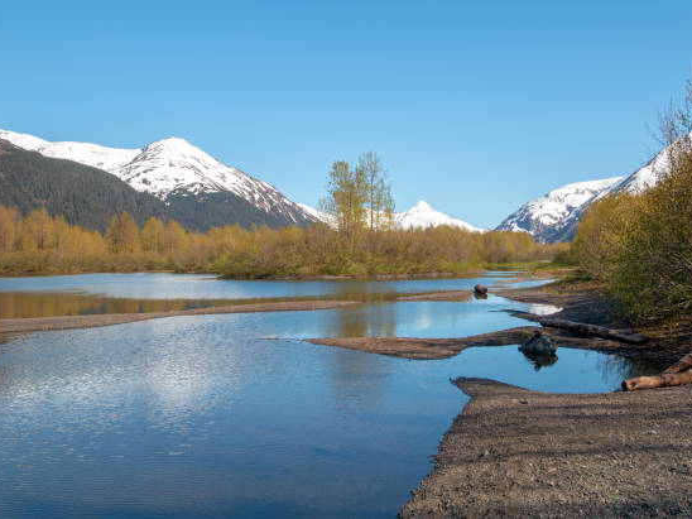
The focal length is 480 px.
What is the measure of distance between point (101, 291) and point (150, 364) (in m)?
47.0

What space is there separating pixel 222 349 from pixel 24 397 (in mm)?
8446

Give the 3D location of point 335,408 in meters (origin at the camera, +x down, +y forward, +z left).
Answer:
(4.08, 13.03, 0.30)

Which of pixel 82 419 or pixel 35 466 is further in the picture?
pixel 82 419

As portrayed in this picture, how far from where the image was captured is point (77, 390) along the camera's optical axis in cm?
1499

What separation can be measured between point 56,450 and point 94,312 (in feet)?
94.5

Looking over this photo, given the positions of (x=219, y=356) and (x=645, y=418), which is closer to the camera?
(x=645, y=418)

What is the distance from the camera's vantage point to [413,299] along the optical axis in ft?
150

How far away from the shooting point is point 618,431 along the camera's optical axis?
924 centimetres

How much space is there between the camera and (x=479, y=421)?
37.5 ft

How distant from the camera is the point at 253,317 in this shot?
108 ft

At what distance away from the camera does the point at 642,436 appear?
8783mm

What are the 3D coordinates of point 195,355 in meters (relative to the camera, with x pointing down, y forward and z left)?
(4.13, 20.36, 6.49)

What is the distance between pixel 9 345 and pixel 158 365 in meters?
10.1

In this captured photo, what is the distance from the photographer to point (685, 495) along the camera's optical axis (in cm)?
628

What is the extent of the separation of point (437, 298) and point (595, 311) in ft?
61.2

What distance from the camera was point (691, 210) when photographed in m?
15.9

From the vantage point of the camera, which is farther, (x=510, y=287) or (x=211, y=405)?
(x=510, y=287)

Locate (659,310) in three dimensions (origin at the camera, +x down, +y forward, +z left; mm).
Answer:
(1949, 18511, -12057)

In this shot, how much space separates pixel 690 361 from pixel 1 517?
17.7 metres

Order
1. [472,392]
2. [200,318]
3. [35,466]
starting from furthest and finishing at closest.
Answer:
[200,318]
[472,392]
[35,466]

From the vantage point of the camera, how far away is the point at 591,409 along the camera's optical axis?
35.7 feet

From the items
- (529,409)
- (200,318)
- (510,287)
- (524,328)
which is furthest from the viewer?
(510,287)
